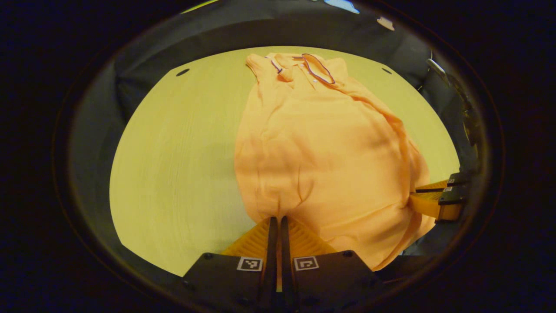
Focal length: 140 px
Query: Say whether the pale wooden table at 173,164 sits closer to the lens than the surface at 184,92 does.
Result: yes
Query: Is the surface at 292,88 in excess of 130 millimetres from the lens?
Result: yes
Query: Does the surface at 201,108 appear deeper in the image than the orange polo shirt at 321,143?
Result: yes
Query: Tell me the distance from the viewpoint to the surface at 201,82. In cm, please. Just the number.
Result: 27.4
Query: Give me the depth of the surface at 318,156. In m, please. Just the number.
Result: 0.167
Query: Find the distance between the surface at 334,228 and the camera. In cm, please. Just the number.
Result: 13.2
